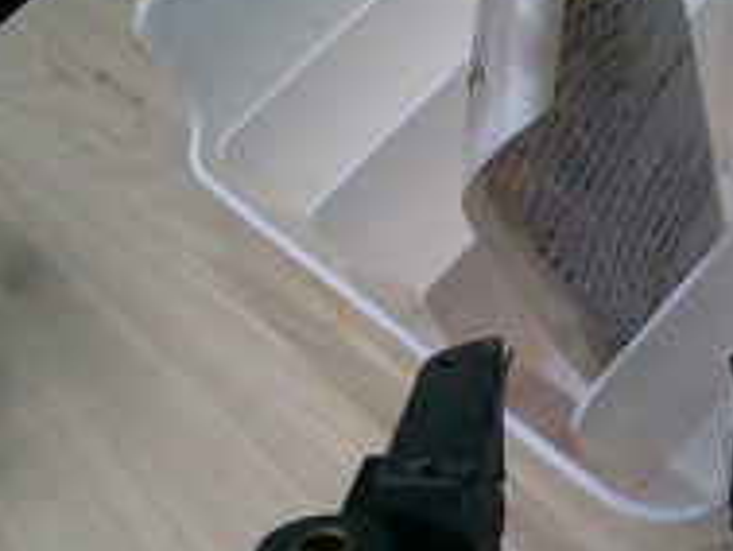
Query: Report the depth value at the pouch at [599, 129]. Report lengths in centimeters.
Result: 15.8 cm.
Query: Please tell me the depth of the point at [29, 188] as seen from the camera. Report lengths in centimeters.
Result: 43.7 cm from the camera.
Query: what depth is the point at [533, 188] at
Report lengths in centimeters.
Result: The camera is 14.5 cm from the point at [533, 188].
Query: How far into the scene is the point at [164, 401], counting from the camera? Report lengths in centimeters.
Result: The camera is 32.1 cm from the point at [164, 401].
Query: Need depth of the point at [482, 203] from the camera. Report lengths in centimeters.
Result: 13.3 cm, roughly.
